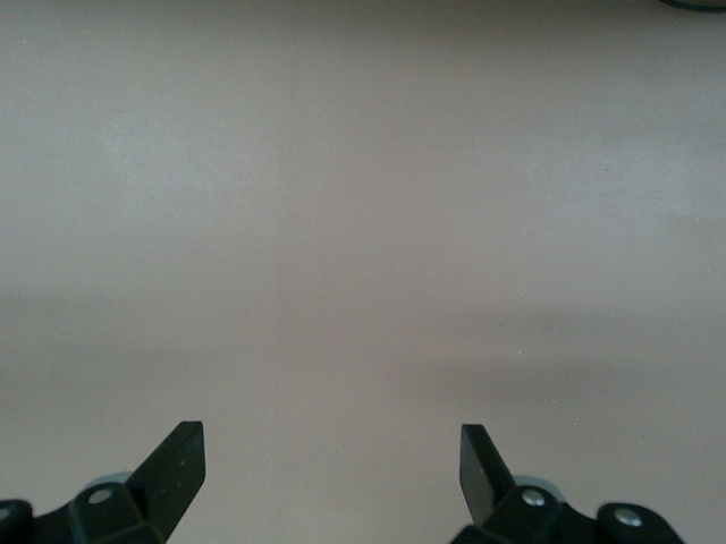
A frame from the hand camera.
i need the depth for the surface at (41, 85)
Answer: ~497 mm
Tell me the distance between the camera and the surface at (378, 205).
Answer: ~517 mm
Estimate depth: the surface at (385, 512).
Answer: ~557 mm
Now find how far the surface at (473, 254) is from the surface at (372, 42).
Answer: ~270 mm
Say the depth of the surface at (372, 42).
Answer: ~496 mm
